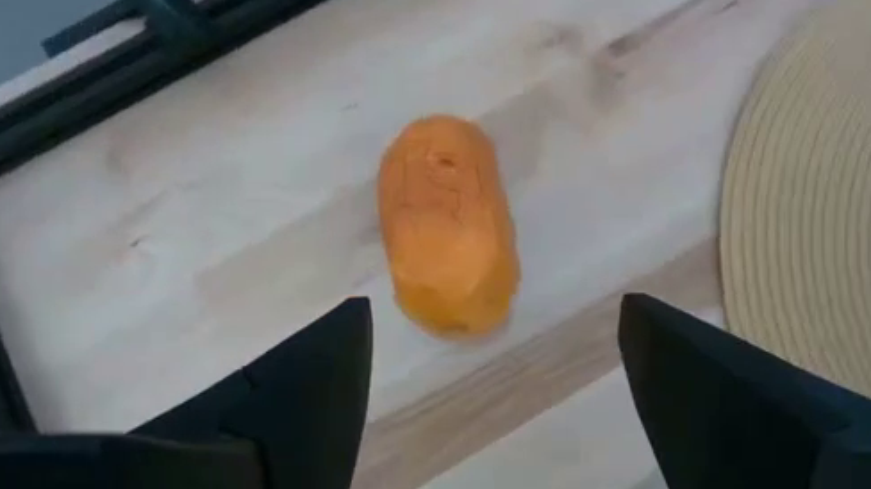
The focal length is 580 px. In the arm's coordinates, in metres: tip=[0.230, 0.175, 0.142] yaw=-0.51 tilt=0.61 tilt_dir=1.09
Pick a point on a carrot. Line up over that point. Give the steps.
Carrot: pixel (443, 204)
Spot straight below the gripper: (473, 353)
Error right in the picture: about -0.012 m
Error up in the picture: about 0.053 m
Picture right, in the arm's axes = (cos(yaw), sin(yaw)) = (cos(-0.51), sin(-0.51)) = (0.873, -0.488)
Picture up, in the arm's axes = (-sin(yaw), cos(yaw)) = (0.488, 0.873)
Move = error right * picture right + error up * picture up = -0.012 * (0.873, -0.488) + 0.053 * (0.488, 0.873) = (0.015, 0.052) m
Target = tip + move = (0.230, 0.175) + (0.015, 0.052) = (0.245, 0.227) m
Length of the move = sqrt(0.015^2 + 0.052^2) = 0.054 m
Lined up before moving (within 0.02 m)? 0.054 >= 0.02, so no
